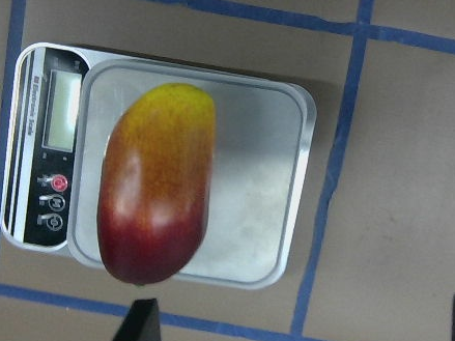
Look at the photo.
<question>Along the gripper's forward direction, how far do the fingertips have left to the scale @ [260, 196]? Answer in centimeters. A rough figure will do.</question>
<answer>approx. 19 centimeters</answer>
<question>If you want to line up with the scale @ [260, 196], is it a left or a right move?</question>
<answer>left</answer>
